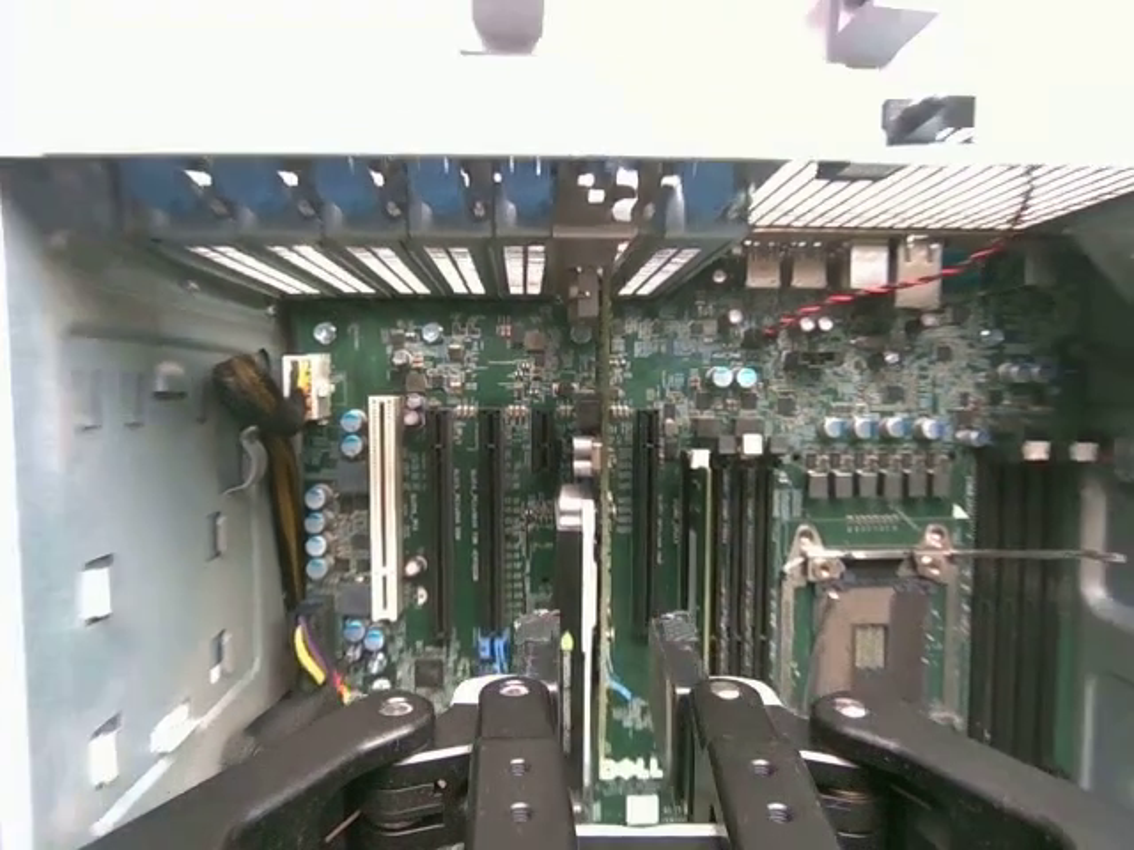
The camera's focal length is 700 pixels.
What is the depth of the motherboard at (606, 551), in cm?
28.5
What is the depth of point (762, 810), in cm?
7.5
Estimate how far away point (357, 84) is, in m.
0.123
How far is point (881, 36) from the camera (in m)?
0.274
